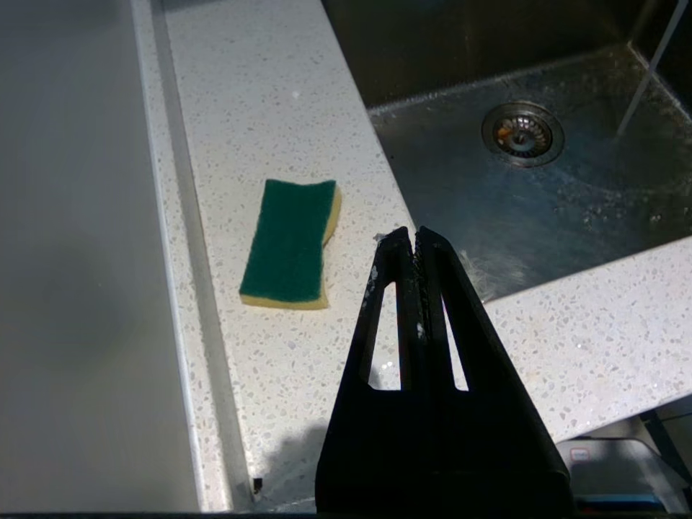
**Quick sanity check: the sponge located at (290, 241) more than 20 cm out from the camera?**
yes

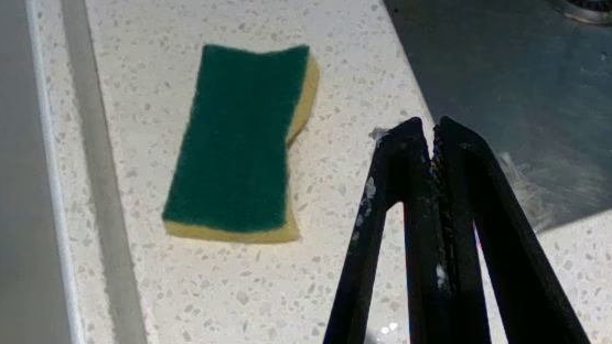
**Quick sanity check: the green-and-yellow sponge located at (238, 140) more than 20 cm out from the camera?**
yes

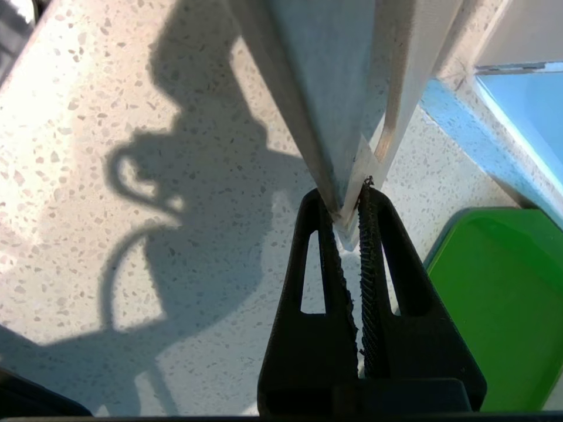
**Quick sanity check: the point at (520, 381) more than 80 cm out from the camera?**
no

